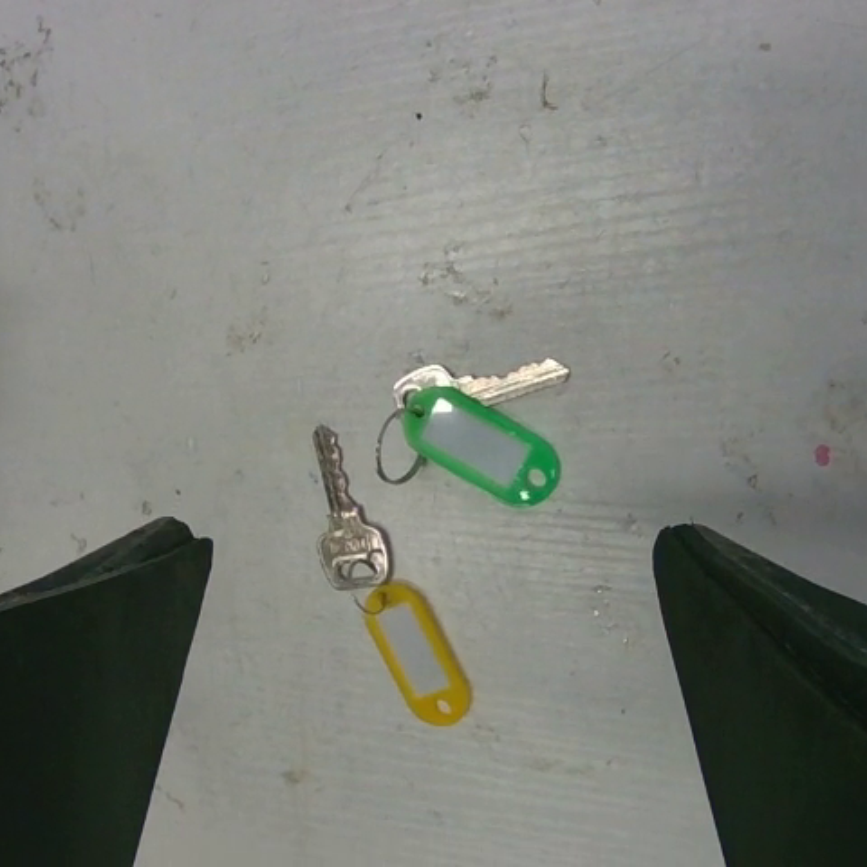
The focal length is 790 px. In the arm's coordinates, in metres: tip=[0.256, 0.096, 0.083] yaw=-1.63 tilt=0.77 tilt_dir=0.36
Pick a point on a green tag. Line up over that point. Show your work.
Green tag: at (466, 438)
Where the gripper would land: (535, 450)
Gap right in the picture ~ -0.020 m
Gap up in the picture ~ 0.002 m
Picture right, in the arm's axes = (cos(yaw), sin(yaw)) = (cos(-1.63), sin(-1.63)) = (-0.059, -0.998)
Picture up, in the arm's axes = (-sin(yaw), cos(yaw)) = (0.998, -0.059)
Move = gap right * picture right + gap up * picture up = -0.020 * (-0.059, -0.998) + 0.002 * (0.998, -0.059) = (0.003, 0.020) m
Target = tip + move = (0.256, 0.096) + (0.003, 0.020) = (0.259, 0.116) m
Length of the move = sqrt(0.003**2 + 0.020**2) = 0.02022 m
Lined up to begin with (within 0.02 m)? 0.02022 >= 0.02, so no
